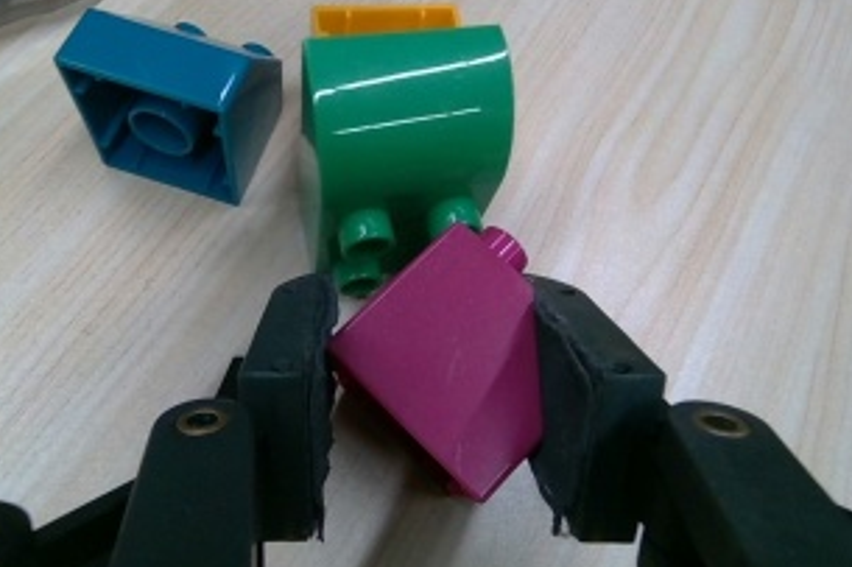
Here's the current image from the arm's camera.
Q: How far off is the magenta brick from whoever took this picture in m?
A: The magenta brick is at a depth of 0.084 m.
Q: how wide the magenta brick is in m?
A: The breadth of the magenta brick is about 0.028 m.
